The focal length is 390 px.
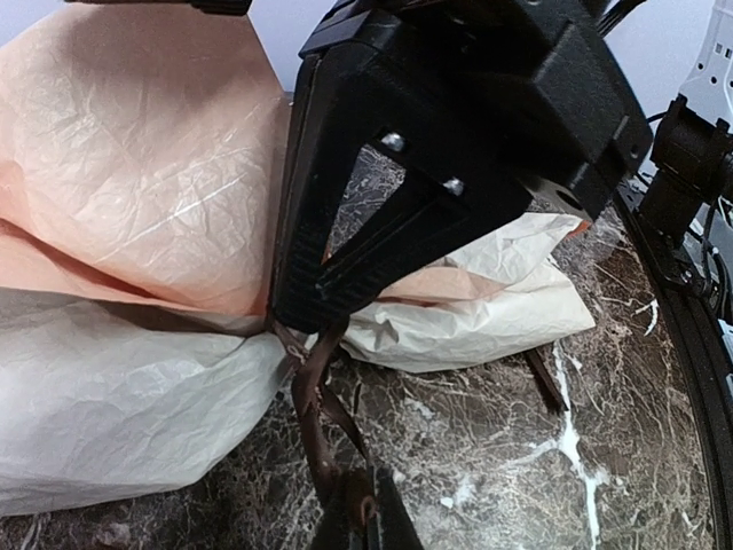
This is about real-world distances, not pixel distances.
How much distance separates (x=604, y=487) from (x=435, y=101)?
0.196m

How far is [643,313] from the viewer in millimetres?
254

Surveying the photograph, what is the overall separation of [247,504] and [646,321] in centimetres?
29.7

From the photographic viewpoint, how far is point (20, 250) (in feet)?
0.286

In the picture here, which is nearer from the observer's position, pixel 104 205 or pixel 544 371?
pixel 104 205

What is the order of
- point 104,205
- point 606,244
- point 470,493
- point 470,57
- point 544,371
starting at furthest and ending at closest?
point 606,244 → point 544,371 → point 470,493 → point 104,205 → point 470,57

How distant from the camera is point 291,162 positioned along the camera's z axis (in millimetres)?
104

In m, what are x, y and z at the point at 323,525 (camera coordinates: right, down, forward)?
(-0.006, 0.049, 0.066)

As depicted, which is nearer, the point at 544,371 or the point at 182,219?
the point at 182,219

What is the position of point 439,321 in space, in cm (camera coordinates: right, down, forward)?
(3.5, 1.9, 16.5)

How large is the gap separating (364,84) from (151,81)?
0.254ft

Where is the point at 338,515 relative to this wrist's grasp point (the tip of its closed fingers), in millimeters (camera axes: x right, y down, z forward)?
(-6, -6, -23)

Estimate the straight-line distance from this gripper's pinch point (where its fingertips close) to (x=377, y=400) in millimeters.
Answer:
92

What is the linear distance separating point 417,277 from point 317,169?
0.241 feet

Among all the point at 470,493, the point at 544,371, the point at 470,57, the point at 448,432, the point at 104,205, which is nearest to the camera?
the point at 470,57

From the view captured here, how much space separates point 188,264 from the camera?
12.0 cm

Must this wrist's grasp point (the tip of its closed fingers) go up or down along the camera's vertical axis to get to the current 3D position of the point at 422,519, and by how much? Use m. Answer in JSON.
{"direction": "down", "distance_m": 0.048}

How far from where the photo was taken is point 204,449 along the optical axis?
0.119 metres

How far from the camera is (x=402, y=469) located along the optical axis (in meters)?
0.159

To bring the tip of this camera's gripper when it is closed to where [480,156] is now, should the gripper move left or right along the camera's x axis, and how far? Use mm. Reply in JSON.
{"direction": "right", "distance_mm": 29}

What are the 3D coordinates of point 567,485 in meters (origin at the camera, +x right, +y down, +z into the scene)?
(0.103, 0.102, 0.154)

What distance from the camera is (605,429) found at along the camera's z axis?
7.02 inches

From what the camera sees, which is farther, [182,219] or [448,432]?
[448,432]

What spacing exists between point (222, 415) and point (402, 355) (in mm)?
84

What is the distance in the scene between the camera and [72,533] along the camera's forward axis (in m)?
0.109

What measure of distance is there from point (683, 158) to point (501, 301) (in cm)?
28.5

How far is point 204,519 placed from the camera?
0.426ft
